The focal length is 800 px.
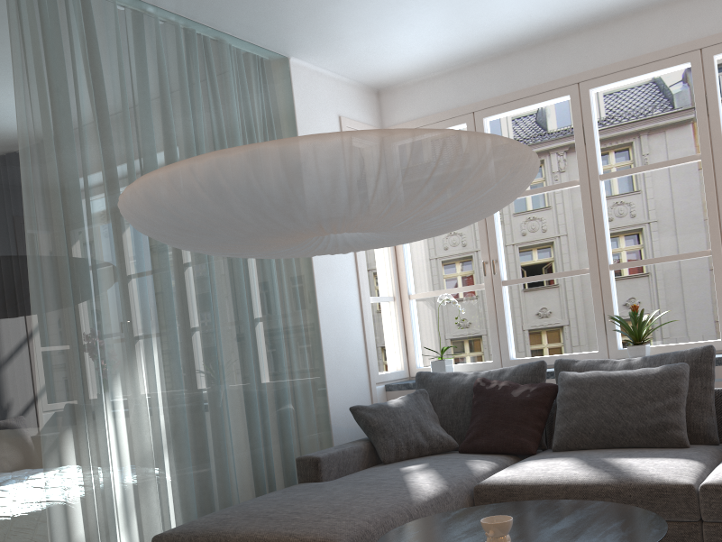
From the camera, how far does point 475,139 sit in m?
2.32

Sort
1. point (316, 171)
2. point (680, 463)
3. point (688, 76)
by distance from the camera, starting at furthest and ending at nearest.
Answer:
point (688, 76) > point (680, 463) > point (316, 171)

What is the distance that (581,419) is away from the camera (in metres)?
3.84

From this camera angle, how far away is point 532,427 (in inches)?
157

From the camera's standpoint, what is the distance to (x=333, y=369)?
15.4 ft

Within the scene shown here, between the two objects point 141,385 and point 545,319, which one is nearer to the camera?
point 141,385

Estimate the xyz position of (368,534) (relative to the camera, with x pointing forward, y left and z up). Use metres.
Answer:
(2.80, -0.03, -0.95)

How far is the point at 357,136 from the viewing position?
2186 millimetres

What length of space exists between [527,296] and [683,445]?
201ft

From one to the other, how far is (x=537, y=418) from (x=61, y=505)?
2286 mm

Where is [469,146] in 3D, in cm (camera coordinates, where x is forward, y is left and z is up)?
(232, -31, 35)

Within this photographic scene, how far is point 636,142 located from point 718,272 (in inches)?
2285

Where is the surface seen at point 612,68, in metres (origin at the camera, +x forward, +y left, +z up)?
(4.68, -1.45, 1.16)

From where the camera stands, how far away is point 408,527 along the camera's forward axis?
2495mm

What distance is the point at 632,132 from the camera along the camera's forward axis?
2318 inches

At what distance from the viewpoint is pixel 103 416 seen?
3321mm

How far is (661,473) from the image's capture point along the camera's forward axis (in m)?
3.11

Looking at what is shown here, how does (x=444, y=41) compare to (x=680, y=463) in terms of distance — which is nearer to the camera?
(x=680, y=463)

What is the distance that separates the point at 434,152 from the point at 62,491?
2.01 m

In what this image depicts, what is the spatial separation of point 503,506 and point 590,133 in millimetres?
2795

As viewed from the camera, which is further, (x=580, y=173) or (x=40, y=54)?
(x=580, y=173)

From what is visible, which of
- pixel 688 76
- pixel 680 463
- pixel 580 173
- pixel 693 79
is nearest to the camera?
pixel 680 463

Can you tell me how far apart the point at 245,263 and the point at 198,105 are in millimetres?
812
